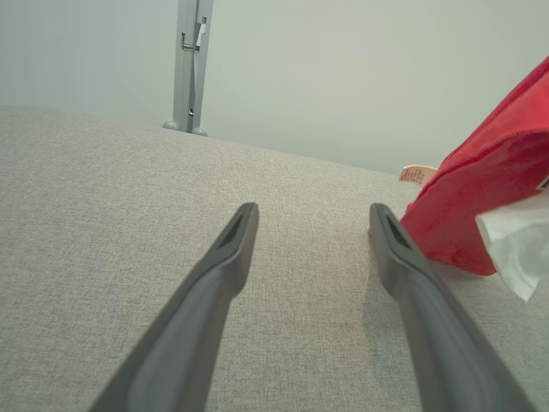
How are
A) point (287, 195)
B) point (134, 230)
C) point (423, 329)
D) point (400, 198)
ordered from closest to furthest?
1. point (423, 329)
2. point (134, 230)
3. point (287, 195)
4. point (400, 198)

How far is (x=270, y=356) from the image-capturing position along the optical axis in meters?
0.185

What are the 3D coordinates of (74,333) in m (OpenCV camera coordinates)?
(-0.118, 0.075, 0.174)

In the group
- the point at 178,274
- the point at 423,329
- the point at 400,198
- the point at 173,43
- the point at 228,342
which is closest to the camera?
the point at 423,329

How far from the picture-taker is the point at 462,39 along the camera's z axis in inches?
22.65

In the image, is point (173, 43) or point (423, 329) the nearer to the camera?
point (423, 329)

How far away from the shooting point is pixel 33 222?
22.7cm

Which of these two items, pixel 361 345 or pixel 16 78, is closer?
pixel 361 345

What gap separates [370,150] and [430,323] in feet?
2.414

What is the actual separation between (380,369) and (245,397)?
95 millimetres

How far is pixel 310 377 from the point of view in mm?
181

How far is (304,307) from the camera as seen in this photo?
21.5cm

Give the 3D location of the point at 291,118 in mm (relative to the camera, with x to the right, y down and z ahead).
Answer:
(44, -221, 691)

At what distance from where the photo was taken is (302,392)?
175 mm

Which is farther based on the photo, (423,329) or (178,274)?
(178,274)

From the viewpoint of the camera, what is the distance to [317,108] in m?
0.674

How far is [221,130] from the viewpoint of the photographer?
711 millimetres

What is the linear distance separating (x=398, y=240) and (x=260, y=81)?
63.7 cm

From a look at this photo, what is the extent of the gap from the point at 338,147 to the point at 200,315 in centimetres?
71.8

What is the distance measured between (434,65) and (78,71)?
0.799 metres

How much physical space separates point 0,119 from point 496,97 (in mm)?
963

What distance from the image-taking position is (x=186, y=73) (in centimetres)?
62.8

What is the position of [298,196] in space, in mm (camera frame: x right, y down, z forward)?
(28, -12, 327)
